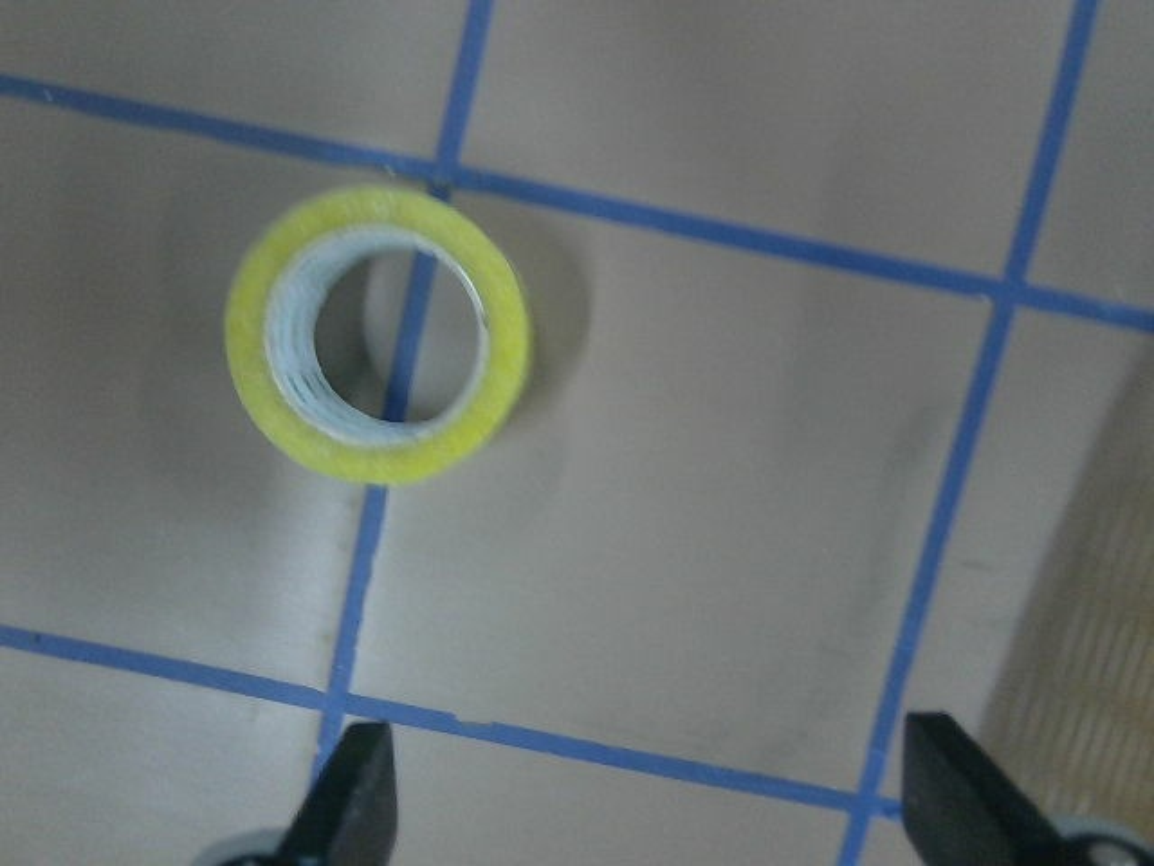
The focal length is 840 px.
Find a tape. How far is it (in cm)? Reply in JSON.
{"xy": [330, 233], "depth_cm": 30.2}
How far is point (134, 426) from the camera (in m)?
0.363
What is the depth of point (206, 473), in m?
0.365
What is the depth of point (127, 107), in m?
0.344
